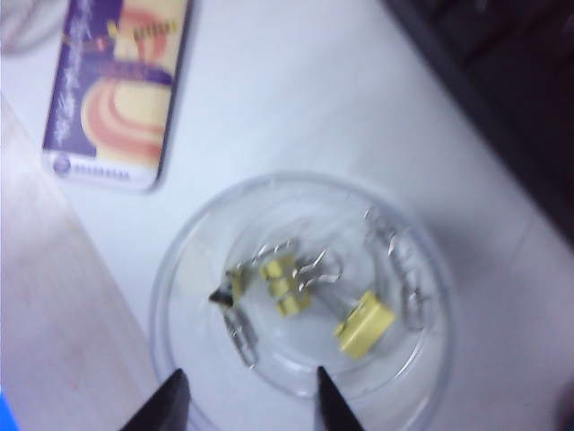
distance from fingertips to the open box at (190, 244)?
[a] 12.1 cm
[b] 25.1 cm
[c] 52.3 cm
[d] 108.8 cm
[a] 12.1 cm
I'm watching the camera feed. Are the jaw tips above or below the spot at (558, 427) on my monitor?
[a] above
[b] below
[a] above
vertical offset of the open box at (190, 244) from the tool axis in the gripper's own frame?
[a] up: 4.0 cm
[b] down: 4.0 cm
[b] down: 4.0 cm
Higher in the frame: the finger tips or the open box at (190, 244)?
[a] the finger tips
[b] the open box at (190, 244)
[b] the open box at (190, 244)
